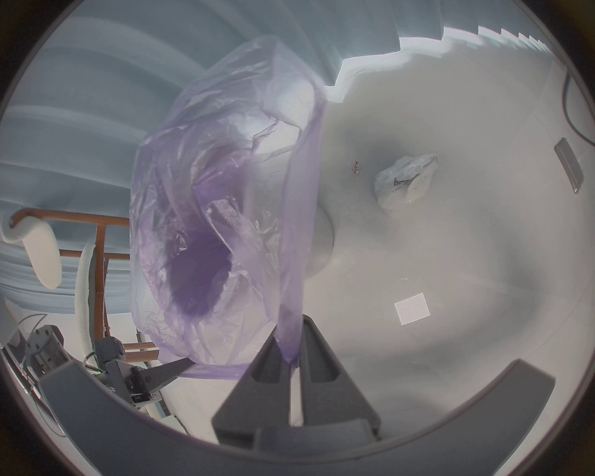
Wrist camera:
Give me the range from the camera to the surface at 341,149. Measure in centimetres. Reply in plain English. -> The camera depth at the surface at 341,149 is 33.5 cm.
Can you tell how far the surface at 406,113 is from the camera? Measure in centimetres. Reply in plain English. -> Along the camera's viewing axis, the surface at 406,113 is 25.0 cm out.
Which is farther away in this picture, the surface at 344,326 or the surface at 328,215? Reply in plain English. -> Between the surface at 344,326 and the surface at 328,215, the greater distance from the camera belongs to the surface at 328,215.
